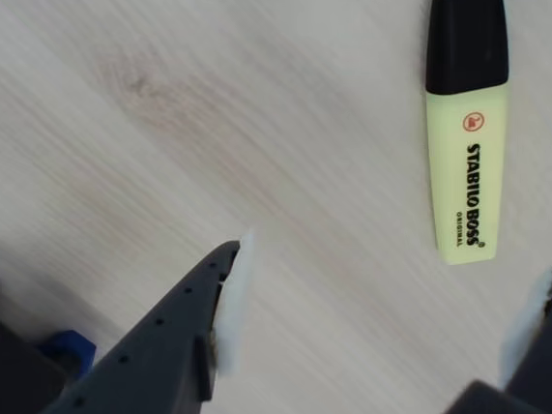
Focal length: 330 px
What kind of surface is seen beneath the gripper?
It is a pale surface with a wood grain pattern.

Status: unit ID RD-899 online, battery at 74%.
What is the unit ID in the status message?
The unit ID is RD-899.

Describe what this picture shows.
A pale yellow-green Stabilo Boss highlighter with a black cap lies on a light wood-grain surface, with dark gripper fingers at the bottom edge and a bit of a blue object at the lower left.

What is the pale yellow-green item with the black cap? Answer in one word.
Highlighter

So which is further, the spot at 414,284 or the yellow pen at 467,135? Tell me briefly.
The spot at 414,284, I'd say.

